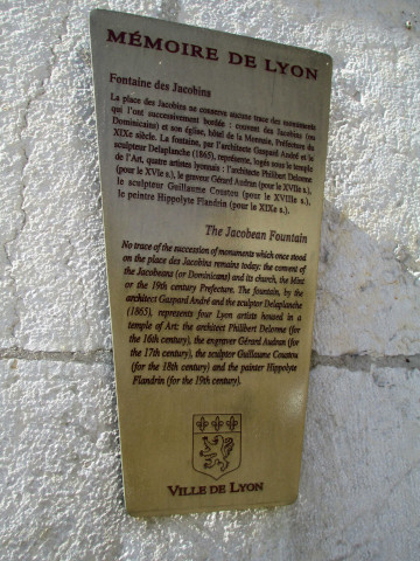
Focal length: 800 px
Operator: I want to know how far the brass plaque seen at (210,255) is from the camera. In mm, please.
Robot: The camera is 687 mm from the brass plaque seen at (210,255).
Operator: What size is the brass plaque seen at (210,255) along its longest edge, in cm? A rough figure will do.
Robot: Probably 41 cm.
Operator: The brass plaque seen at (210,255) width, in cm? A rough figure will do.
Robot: About 18 cm across.
